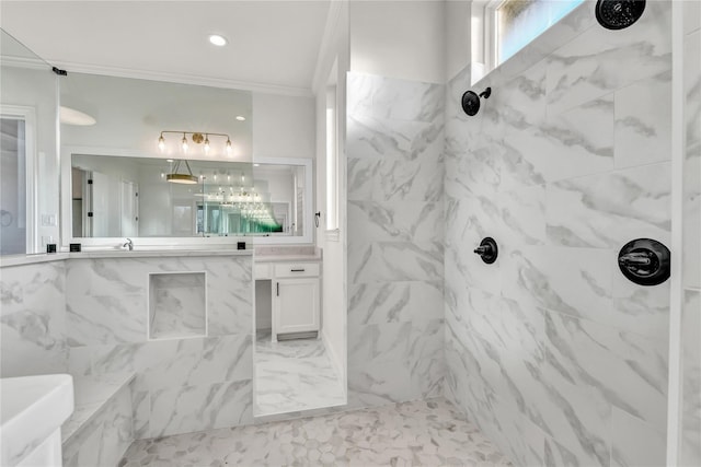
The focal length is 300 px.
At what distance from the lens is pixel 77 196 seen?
1816 millimetres

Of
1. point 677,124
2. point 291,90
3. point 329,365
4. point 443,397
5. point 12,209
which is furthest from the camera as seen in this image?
point 291,90

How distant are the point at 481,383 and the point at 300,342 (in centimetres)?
188

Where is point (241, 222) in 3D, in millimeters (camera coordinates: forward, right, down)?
(2293, -835, -84)

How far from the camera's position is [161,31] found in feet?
7.88

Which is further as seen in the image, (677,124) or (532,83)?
(532,83)

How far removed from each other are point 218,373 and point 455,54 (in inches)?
96.0

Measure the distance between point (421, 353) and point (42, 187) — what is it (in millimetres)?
2358

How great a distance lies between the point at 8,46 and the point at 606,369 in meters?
2.80

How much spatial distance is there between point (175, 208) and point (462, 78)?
2012mm

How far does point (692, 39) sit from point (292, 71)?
311 centimetres

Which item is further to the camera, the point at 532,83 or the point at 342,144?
the point at 342,144

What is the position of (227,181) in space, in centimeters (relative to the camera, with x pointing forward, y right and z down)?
(208, -86, -37)

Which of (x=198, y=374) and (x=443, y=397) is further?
(x=443, y=397)

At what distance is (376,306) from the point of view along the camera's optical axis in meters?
1.93

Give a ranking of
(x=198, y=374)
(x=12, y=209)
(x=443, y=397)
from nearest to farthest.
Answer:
(x=12, y=209)
(x=198, y=374)
(x=443, y=397)

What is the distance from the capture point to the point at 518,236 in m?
1.42

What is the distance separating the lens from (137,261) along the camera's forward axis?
5.38ft

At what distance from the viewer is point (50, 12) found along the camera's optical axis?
2191 mm

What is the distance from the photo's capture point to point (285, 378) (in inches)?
89.8

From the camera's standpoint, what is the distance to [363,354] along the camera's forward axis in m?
1.91

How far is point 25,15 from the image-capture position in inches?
86.8

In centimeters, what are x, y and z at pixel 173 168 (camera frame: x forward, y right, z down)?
(204, -121, -44)
